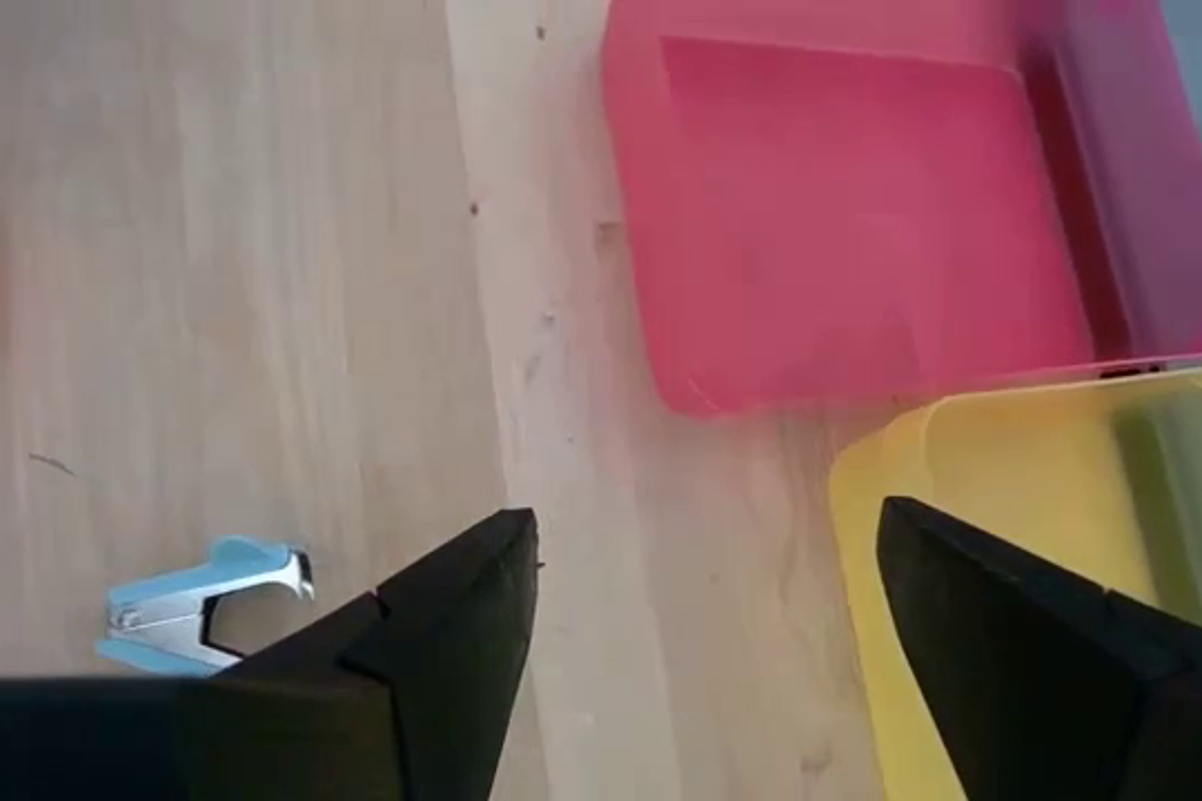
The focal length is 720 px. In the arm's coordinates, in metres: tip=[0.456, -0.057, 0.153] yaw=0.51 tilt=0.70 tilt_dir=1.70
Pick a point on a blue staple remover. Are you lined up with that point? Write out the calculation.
Blue staple remover: at (201, 606)
Spot straight below the gripper: (536, 574)
Gap right in the picture ≈ -0.098 m
Gap up in the picture ≈ -0.012 m
Picture right, in the arm's axes = (cos(yaw), sin(yaw)) = (cos(0.51), sin(0.51)) = (0.873, 0.488)
Picture up, in the arm's axes = (-sin(yaw), cos(yaw)) = (-0.488, 0.873)
Move = gap right · picture right + gap up · picture up = -0.098 · (0.873, 0.488) + (-0.012) · (-0.488, 0.873) = (-0.080, -0.058) m
Goal = tip + move = (0.456, -0.057) + (-0.080, -0.058) = (0.376, -0.115) m
Distance to move = √((-0.080)² + (-0.058)²) = 0.099 m
Lined up (within 0.02 m)? 0.099 ≥ 0.02, so no
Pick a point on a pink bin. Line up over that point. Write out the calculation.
Pink bin: at (902, 203)
Spot straight below the gripper: (536, 574)
Gap right in the picture ≈ 0.165 m
Gap up in the picture ≈ 0.172 m
Picture right, in the arm's axes = (cos(yaw), sin(yaw)) = (cos(0.51), sin(0.51)) = (0.873, 0.488)
Picture up, in the arm's axes = (-sin(yaw), cos(yaw)) = (-0.488, 0.873)
Move = gap right · picture right + gap up · picture up = 0.165 · (0.873, 0.488) + 0.172 · (-0.488, 0.873) = (0.060, 0.231) m
Goal = tip + move = (0.456, -0.057) + (0.060, 0.231) = (0.516, 0.174) m
Distance to move = √(0.060² + 0.231²) = 0.239 m
Lined up already (within 0.02 m)? 0.239 ≥ 0.02, so no
